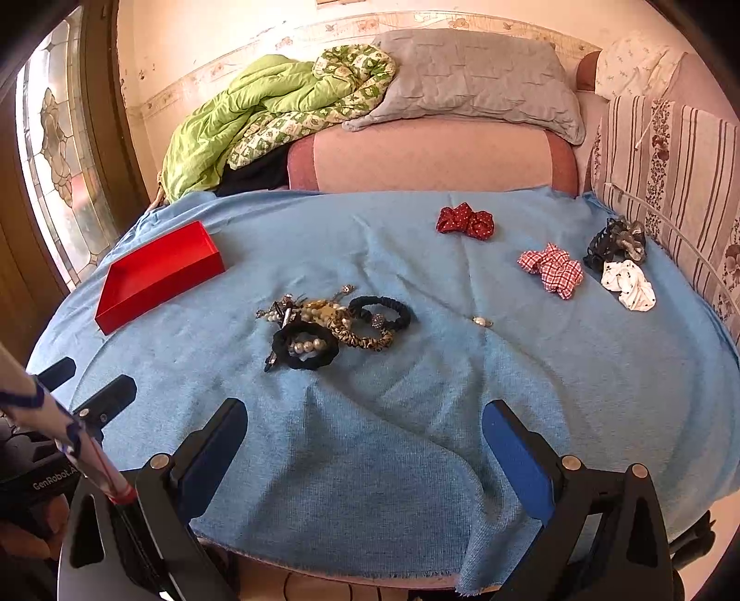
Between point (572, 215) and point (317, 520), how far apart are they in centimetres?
64.1

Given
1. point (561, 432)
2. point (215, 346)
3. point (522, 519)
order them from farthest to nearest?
point (215, 346)
point (561, 432)
point (522, 519)

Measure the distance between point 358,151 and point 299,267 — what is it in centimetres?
43.2

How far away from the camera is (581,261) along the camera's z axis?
12.72 inches

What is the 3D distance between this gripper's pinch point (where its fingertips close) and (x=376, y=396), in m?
0.082

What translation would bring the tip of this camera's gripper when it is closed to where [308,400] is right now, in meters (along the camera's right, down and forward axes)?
(-0.041, 0.022, 0.064)

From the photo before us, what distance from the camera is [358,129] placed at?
60.4 cm

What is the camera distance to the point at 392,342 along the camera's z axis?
25.1 cm

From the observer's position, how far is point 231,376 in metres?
0.233

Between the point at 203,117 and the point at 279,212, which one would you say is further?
the point at 203,117

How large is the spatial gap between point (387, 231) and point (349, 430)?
33.2 centimetres

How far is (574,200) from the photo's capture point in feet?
1.705

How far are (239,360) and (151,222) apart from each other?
2.538ft

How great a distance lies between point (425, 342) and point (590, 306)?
0.213 metres

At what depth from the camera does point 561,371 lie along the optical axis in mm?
199

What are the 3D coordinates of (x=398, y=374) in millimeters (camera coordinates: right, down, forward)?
(27, 44, 223)

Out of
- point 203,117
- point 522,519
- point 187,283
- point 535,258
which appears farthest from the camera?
point 203,117

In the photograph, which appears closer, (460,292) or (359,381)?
(359,381)

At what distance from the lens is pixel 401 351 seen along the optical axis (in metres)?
0.243

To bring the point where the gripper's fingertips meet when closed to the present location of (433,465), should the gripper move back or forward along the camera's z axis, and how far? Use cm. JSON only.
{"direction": "forward", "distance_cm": 2.8}

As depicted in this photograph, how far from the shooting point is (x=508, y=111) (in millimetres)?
507

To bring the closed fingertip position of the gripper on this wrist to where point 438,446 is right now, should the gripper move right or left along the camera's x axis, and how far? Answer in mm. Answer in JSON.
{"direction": "right", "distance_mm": 45}

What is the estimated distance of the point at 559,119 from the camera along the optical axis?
0.475 m

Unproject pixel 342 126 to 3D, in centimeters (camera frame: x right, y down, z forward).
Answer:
(-5.7, -49.7, 61.2)

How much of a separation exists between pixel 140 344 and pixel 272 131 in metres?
0.644

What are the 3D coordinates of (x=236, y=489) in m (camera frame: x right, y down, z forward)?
(-0.088, 0.118, 0.155)
